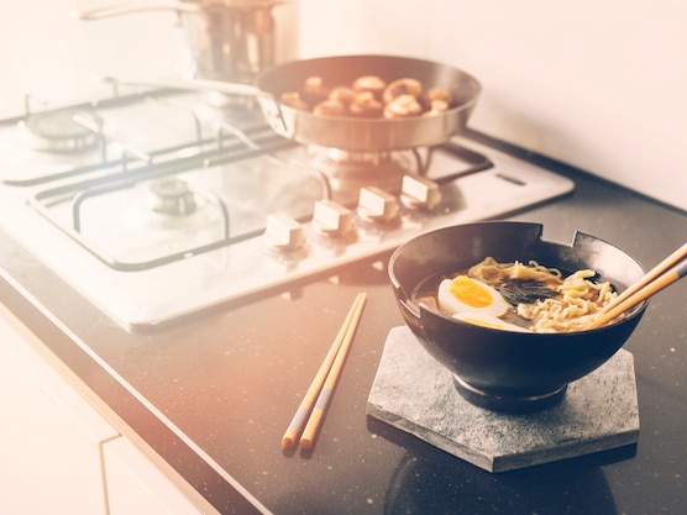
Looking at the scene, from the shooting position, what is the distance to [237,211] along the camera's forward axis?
3.91 feet

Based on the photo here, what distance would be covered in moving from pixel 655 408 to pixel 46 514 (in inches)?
27.9

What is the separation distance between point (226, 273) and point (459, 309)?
317 mm

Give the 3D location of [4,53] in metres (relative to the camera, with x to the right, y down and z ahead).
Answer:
(-0.65, -0.39, 1.73)

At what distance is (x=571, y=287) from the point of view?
32.1 inches

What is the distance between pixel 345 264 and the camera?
3.48 feet

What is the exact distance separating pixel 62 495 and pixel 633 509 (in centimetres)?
62

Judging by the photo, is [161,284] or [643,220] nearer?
[161,284]

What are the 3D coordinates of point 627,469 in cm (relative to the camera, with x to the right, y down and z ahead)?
(24, 18, 75)

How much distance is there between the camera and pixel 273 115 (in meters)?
1.25

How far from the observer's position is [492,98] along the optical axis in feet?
4.61

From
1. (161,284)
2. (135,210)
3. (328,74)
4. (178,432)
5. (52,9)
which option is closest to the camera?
(178,432)

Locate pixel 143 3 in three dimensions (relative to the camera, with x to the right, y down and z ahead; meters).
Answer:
(-0.38, -0.48, 1.71)

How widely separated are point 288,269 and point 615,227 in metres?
0.45

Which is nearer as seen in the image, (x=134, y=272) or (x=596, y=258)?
(x=596, y=258)

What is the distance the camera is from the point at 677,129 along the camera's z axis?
1.19 meters

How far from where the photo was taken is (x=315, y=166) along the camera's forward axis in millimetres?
1335

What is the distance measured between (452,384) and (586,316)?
0.45ft

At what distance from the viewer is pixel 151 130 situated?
1.46 metres

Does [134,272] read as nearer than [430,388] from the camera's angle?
No

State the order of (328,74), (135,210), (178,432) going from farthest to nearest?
(328,74), (135,210), (178,432)

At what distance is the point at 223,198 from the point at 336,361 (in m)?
0.43

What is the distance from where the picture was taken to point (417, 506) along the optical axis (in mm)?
705
